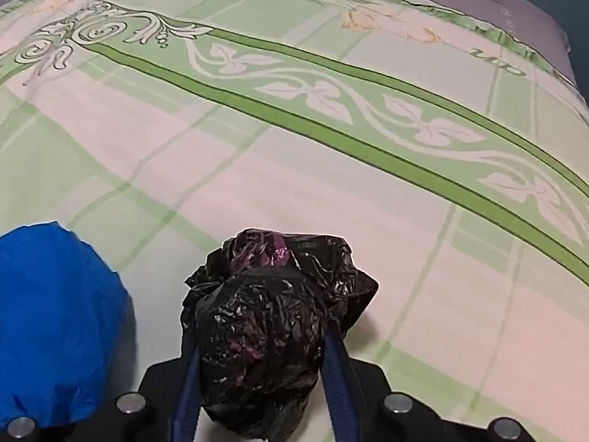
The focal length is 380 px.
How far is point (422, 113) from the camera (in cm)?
23.5
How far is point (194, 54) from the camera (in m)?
0.30
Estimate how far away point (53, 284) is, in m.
0.13
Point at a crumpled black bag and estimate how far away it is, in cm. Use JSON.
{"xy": [266, 328], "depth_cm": 10.8}
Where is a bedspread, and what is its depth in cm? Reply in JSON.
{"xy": [388, 218], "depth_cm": 18.4}
